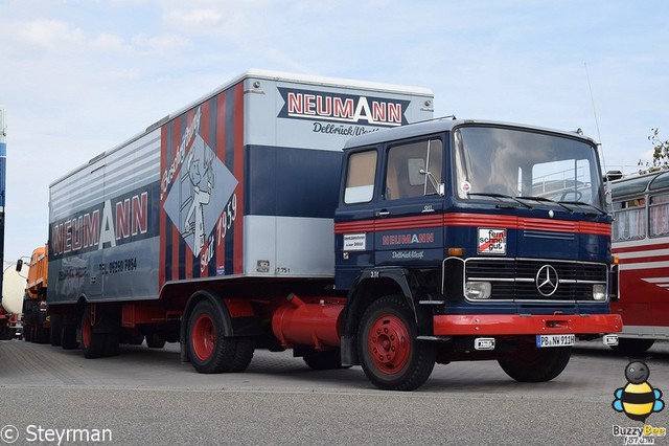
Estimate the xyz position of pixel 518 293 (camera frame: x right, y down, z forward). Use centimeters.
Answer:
(190, 73, 1056)

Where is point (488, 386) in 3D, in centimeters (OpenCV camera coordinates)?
(179, 189, 1185)

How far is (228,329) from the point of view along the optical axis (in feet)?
43.9

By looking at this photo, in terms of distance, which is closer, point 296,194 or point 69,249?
point 296,194

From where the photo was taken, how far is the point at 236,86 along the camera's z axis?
42.9 feet

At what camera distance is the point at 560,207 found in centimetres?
1099

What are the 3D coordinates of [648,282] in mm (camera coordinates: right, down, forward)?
(4982, 937, 16234)

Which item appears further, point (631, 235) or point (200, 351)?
point (631, 235)

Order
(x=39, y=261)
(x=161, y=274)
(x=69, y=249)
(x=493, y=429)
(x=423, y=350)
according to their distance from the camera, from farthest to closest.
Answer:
1. (x=39, y=261)
2. (x=69, y=249)
3. (x=161, y=274)
4. (x=423, y=350)
5. (x=493, y=429)

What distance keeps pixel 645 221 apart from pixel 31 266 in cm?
2015

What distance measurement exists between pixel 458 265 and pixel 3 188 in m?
7.08

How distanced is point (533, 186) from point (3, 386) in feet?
21.3

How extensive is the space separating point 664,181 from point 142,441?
37.0 ft

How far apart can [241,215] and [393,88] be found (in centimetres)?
267

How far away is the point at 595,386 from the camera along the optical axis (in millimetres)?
11688

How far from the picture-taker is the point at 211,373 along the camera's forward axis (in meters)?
13.8

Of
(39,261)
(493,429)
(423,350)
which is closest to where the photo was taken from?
(493,429)

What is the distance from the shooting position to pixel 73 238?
20.6 meters

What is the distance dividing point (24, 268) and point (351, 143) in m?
24.0

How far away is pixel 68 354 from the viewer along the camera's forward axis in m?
21.3

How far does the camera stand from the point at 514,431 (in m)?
7.69

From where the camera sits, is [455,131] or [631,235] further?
[631,235]

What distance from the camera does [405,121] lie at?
13.5m
